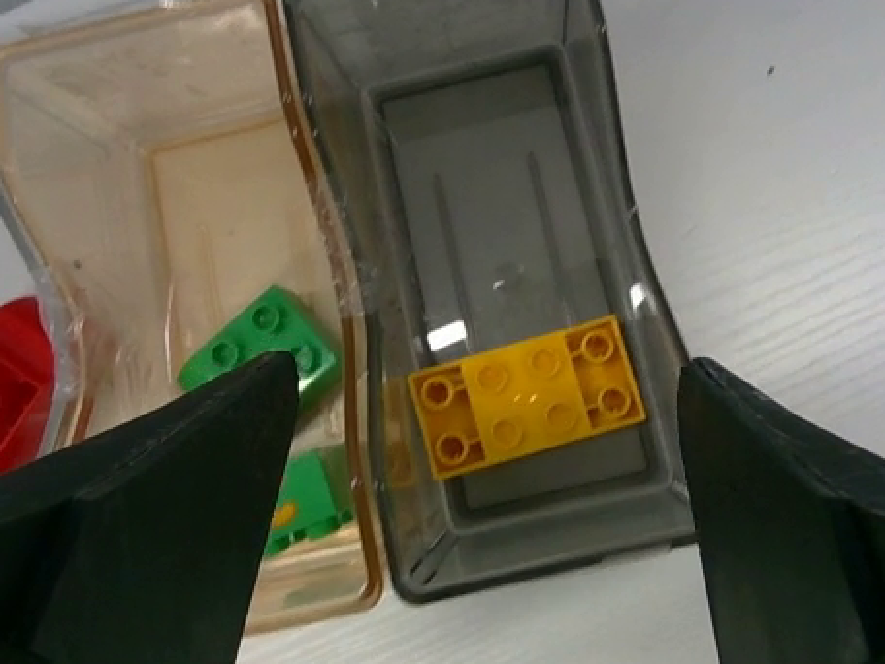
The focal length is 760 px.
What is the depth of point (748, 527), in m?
0.104
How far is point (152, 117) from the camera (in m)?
0.234
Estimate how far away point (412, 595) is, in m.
0.170
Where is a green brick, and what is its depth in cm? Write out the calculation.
Pixel: (315, 501)
Endpoints: (301, 456), (309, 537)
Apparent span = √((309 - 301)² + (537 - 456)²) = 81 px
True span ≈ 2.1 cm
Depth = focal length · true span / apparent span = 760 · 2.1 / 81 = 19.7 cm
